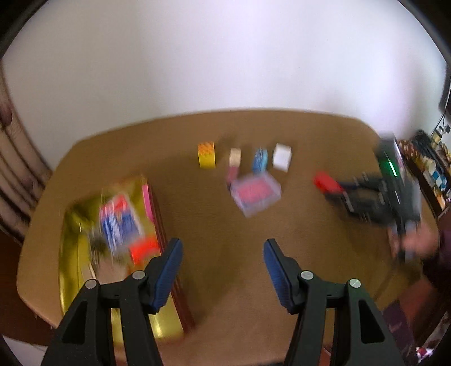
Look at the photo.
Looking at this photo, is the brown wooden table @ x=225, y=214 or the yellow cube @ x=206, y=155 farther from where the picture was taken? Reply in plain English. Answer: The yellow cube is further.
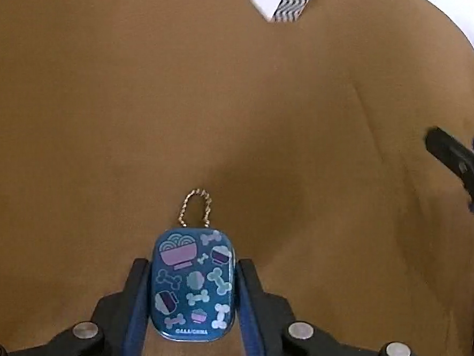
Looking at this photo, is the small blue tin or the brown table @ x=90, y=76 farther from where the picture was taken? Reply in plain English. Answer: The brown table is further.
